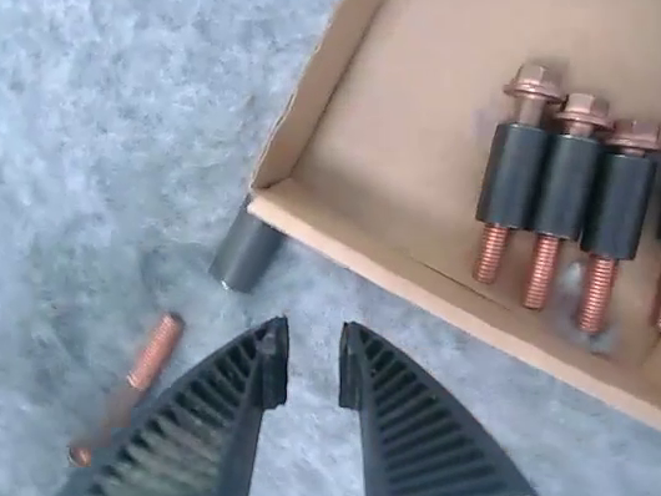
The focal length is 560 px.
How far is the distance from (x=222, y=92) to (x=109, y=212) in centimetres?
6.9

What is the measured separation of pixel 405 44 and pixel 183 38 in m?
0.09

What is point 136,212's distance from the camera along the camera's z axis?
0.23m

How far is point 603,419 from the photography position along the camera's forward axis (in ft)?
0.69

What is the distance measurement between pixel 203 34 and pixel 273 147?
6.8 cm

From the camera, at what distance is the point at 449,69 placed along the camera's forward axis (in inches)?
8.32

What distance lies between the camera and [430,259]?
216mm

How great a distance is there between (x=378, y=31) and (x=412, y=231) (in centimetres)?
7.7

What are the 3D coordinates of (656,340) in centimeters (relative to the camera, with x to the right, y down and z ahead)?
(12.0, 3.4, 20.5)

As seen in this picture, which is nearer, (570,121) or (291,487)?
(570,121)

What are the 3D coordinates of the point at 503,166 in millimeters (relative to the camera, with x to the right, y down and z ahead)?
(60, -29, 195)

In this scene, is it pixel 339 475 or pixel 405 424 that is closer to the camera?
pixel 405 424

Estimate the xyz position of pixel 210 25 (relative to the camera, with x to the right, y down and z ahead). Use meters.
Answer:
(-0.048, -0.088, 0.224)

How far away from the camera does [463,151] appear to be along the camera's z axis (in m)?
0.21

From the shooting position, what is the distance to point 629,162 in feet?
0.62

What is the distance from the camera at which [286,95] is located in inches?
8.71

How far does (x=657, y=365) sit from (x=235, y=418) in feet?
0.55

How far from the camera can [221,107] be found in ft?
0.74

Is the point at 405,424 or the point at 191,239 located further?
the point at 191,239

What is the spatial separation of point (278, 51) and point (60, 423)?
17.9 cm

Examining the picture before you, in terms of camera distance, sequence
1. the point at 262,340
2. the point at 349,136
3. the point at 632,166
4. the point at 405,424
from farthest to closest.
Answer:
the point at 349,136
the point at 632,166
the point at 262,340
the point at 405,424

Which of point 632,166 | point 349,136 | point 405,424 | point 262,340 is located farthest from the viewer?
point 349,136

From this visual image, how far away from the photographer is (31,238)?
0.24m
